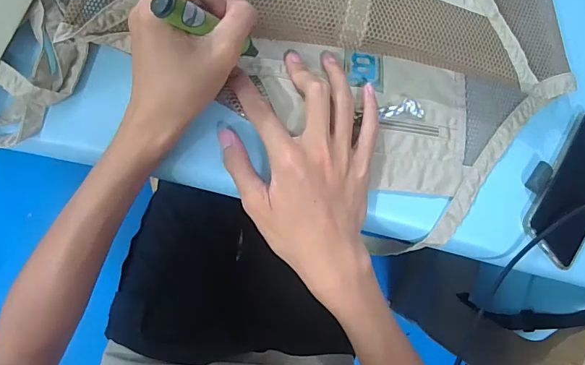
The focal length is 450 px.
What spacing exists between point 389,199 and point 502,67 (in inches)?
6.56

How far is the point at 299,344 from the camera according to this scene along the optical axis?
1.737 ft

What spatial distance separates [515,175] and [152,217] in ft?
1.426

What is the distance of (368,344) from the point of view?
0.353 meters

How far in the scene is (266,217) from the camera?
0.343 meters

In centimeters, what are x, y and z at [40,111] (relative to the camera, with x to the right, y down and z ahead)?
(-21.3, -6.9, 33.7)

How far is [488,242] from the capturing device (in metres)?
0.392

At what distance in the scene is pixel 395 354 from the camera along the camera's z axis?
1.193ft

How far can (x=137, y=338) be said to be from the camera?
0.476 metres

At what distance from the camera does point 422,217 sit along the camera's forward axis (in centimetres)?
38.3

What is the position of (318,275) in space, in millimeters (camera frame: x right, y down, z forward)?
(21, 72, 342)

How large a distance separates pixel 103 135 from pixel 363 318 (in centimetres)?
26.9

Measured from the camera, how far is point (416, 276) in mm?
963

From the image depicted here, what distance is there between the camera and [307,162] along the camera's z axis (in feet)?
1.086

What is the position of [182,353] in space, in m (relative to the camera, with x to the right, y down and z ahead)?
(-0.128, 0.198, 0.479)
